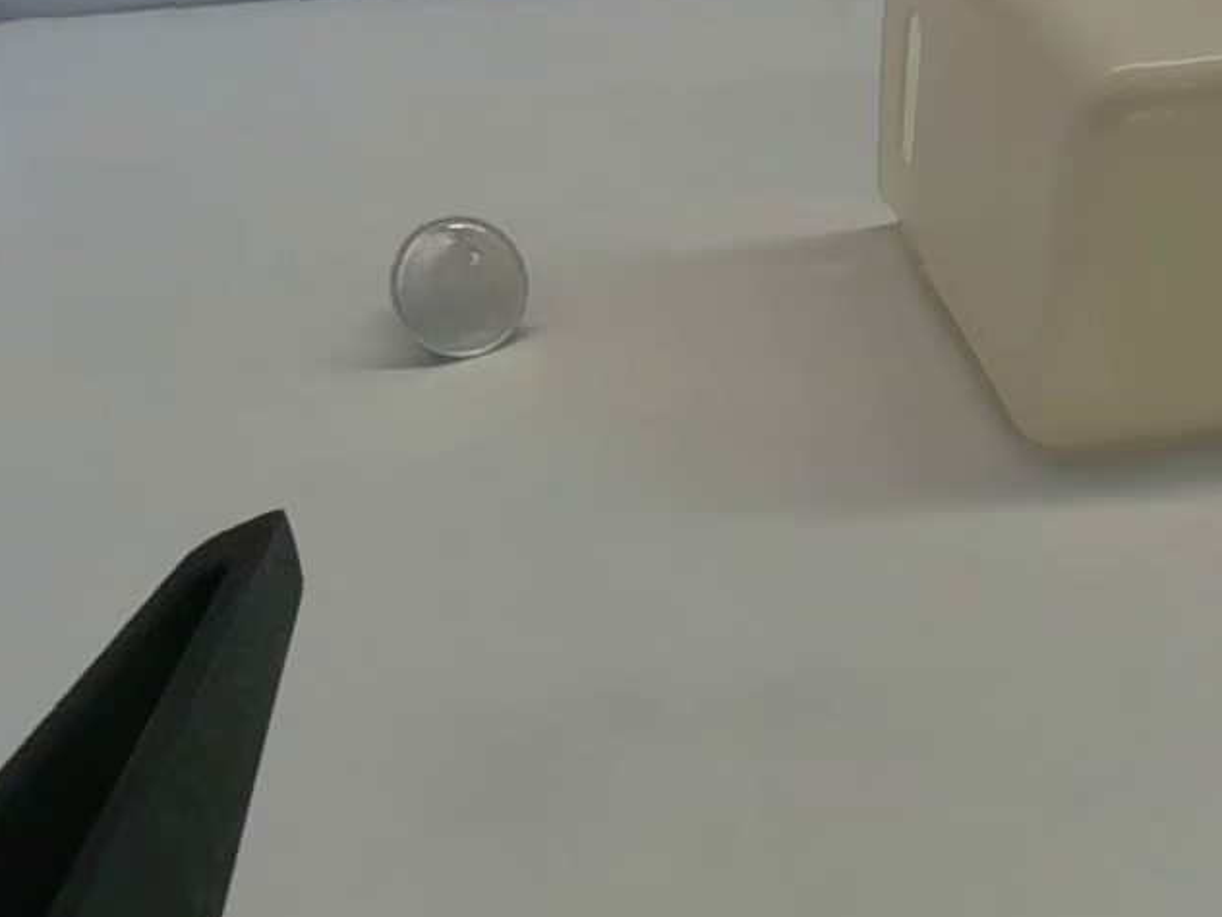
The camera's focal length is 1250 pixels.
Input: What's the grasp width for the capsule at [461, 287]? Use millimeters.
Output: approximately 37 mm
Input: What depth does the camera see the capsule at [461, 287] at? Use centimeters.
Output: approximately 33.2 cm
